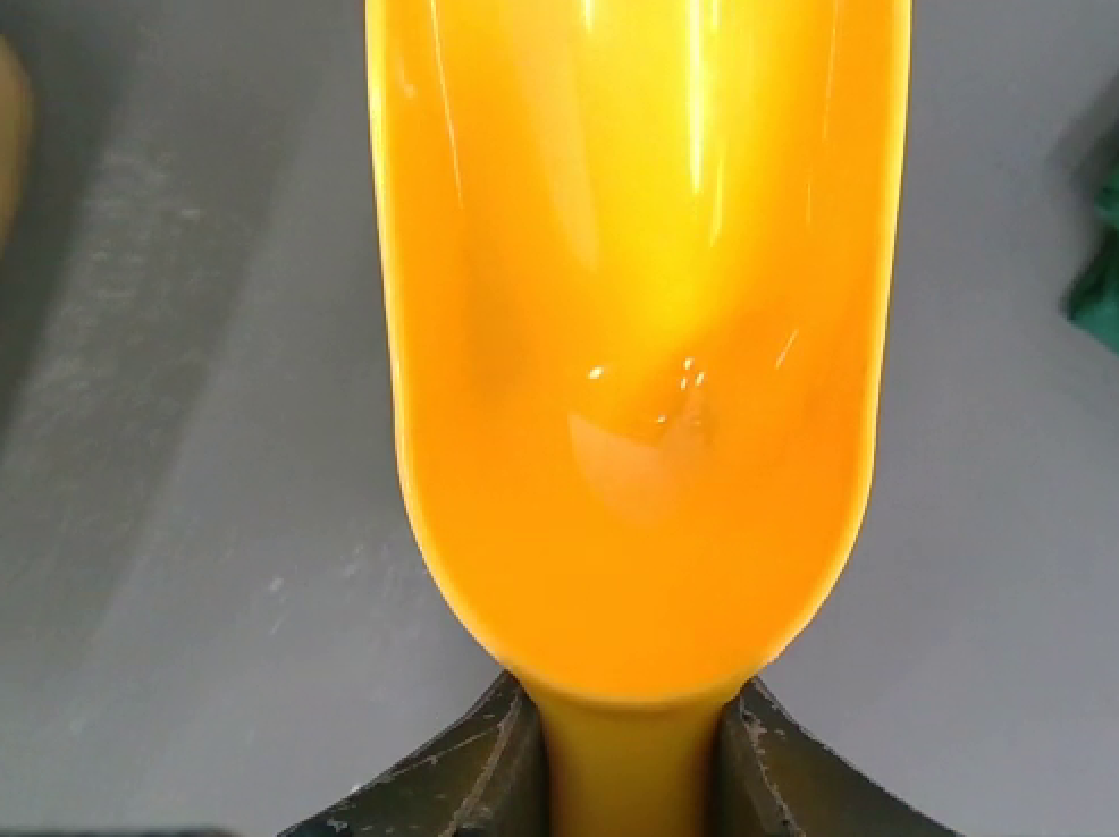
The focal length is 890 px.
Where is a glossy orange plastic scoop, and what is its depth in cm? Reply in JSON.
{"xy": [641, 187], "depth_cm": 10.8}
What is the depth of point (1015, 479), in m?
0.214
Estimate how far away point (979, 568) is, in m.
0.223
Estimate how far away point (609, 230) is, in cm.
10.9
